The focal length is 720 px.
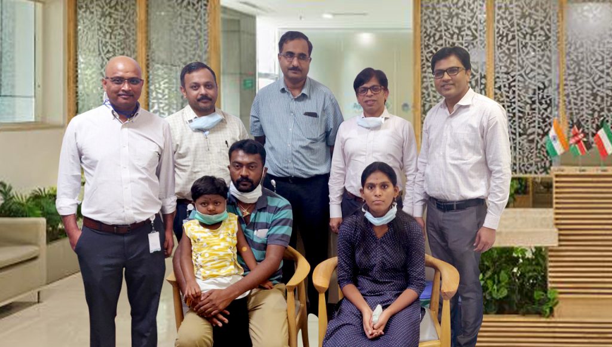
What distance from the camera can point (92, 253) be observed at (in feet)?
10.3

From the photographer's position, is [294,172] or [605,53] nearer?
[294,172]

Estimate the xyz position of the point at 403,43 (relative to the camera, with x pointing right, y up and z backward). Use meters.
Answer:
(1.64, 2.18, -11.97)

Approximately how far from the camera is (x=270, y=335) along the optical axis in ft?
10.0

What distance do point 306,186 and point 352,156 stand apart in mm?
338

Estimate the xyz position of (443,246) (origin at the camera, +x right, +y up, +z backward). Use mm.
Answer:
(693, -367, -3600)

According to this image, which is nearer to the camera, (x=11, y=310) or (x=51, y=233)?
(x=11, y=310)

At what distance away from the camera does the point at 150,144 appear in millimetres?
3262

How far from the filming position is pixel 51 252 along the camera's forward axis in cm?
654

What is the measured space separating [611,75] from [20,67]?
552cm

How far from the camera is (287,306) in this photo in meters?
3.17

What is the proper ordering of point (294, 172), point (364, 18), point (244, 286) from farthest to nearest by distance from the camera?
point (364, 18) → point (294, 172) → point (244, 286)

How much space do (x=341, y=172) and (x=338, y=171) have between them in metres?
0.02

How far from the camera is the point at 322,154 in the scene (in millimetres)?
4062

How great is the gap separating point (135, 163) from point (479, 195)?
1629mm

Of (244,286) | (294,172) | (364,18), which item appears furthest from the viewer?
(364,18)

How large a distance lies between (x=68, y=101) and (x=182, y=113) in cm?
340

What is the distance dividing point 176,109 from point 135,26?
0.85 meters

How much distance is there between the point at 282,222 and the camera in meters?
3.30

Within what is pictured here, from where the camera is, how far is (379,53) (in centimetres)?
1204

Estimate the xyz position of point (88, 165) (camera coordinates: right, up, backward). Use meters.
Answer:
(-0.97, 0.03, -3.18)

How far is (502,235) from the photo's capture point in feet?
16.0

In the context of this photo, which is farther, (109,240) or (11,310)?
(11,310)
